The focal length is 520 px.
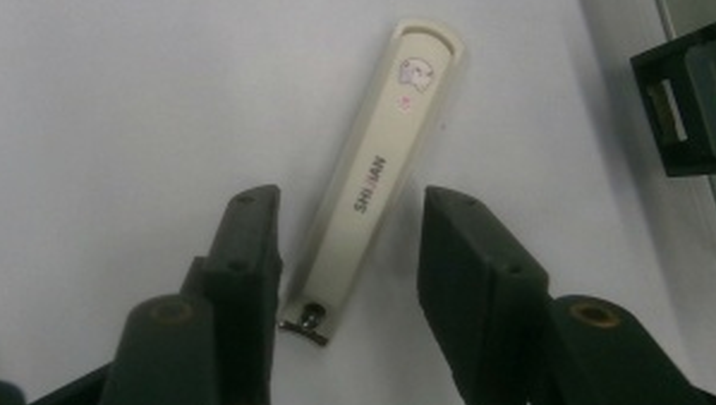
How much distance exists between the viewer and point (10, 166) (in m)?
0.109

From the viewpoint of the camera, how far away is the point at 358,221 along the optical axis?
0.104m

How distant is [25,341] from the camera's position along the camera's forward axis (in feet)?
0.363

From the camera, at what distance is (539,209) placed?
12.0 cm

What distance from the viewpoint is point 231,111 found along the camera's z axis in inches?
4.47

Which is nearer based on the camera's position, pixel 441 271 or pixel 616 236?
pixel 441 271

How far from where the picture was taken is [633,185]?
0.122 meters

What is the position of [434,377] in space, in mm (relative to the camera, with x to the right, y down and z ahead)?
(17, 39, 119)

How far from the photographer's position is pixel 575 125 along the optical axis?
121 millimetres

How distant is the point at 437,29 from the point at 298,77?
32mm

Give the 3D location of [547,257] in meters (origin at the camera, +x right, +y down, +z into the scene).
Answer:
(0.042, 0.012, 0.121)

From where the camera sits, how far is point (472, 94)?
0.118 meters

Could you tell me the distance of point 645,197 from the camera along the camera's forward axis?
122mm

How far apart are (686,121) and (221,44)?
0.314 feet

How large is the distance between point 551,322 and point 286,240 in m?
0.064

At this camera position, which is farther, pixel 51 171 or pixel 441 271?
pixel 51 171

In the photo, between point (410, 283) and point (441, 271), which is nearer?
point (441, 271)

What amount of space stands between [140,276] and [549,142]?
96 mm

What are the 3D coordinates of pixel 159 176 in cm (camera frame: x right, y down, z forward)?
(-4.4, -0.6, 11.2)

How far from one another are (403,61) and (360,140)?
19 millimetres

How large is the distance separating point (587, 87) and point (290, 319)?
8.3 centimetres
